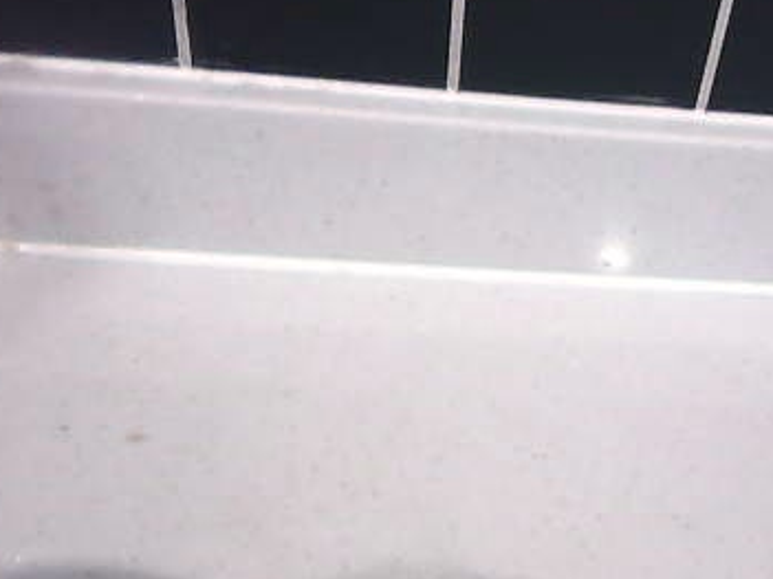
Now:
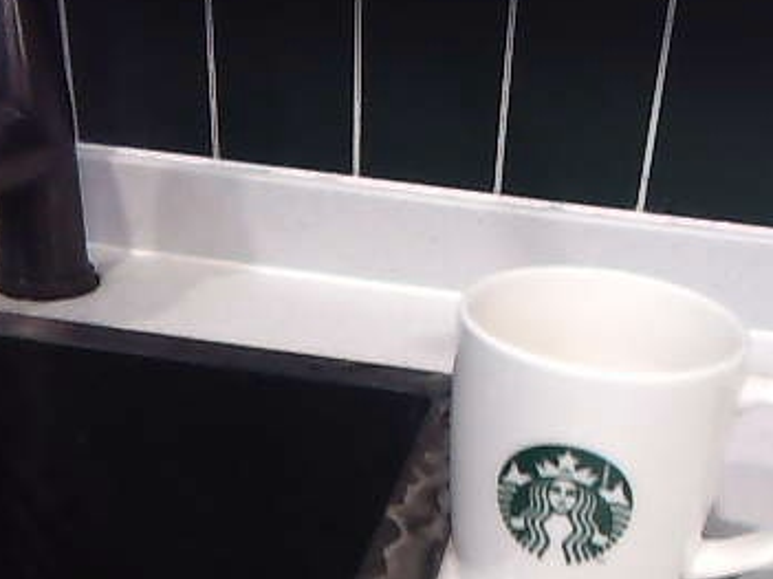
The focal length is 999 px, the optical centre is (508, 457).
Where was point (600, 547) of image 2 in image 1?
out of view
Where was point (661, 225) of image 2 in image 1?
[227, 96]
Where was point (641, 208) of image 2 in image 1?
[187, 59]
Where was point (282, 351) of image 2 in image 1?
out of view
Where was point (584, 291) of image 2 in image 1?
out of view
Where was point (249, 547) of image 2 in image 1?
out of view
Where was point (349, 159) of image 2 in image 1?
out of view
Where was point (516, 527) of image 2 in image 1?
out of view
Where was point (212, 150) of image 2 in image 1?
out of view
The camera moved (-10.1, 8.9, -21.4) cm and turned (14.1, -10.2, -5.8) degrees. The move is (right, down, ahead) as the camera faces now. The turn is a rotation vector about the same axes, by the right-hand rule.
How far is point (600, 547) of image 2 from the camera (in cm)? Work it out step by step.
Match in image 1: out of view, so can't triangulate
Depth ≈ 29.1 cm
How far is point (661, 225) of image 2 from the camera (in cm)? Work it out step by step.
Match in image 1: (227, 96)
Lens distortion: small
With the camera's turn undone = (227, 96) rotated by (-14.1, 10.2, 5.8) degrees = (445, 347)
Shift in x = 445 - 661 = -216 px
Pixels from centre = 445 - 508 = -63 px
Depth = (focal length · move right - pixels from centre · move ahead) / shift = (999 · (-10.1) - (-63) · (-21.4)) / (-216) = (-10089.9 - 1348.2) / (-216) = -11438.1 / (-216) = 53.0 cm
